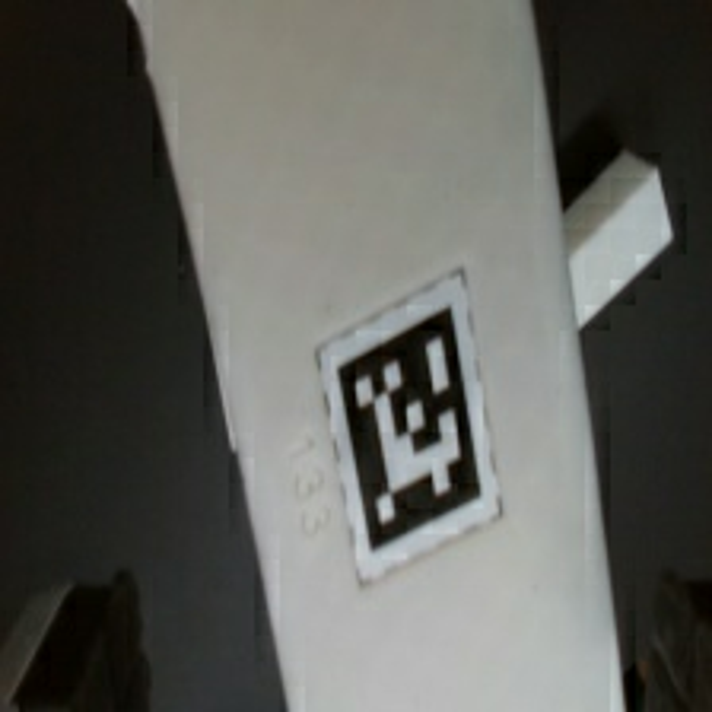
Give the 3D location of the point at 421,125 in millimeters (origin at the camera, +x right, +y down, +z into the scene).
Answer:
(9, -20, 79)

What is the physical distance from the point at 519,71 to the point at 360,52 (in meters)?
0.025

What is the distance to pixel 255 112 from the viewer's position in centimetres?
7.9

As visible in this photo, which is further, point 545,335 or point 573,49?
point 573,49

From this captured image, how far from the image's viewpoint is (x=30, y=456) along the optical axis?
277 mm

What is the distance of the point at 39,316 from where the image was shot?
10.30 inches

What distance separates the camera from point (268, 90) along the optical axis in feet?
0.256

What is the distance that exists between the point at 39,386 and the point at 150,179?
0.300 ft

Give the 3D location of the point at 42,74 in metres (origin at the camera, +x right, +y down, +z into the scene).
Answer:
(-0.151, -0.074, 0.238)

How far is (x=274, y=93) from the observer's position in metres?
0.078

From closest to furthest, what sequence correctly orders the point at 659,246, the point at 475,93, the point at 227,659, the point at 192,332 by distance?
the point at 475,93, the point at 659,246, the point at 192,332, the point at 227,659

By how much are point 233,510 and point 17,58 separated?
6.48 inches

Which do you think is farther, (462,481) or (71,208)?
(71,208)

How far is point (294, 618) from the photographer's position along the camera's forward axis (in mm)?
88

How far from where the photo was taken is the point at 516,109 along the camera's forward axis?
78mm

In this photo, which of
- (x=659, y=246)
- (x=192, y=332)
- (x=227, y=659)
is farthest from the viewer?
(x=227, y=659)

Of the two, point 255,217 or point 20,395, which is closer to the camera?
point 255,217

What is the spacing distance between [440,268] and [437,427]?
0.049 ft

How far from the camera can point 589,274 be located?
0.760 feet

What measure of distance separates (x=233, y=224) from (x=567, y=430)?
0.191 ft

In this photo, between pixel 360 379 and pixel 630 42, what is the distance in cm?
22.0

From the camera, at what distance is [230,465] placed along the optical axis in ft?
0.923

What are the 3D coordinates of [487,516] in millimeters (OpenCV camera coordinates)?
(22, 16, 85)
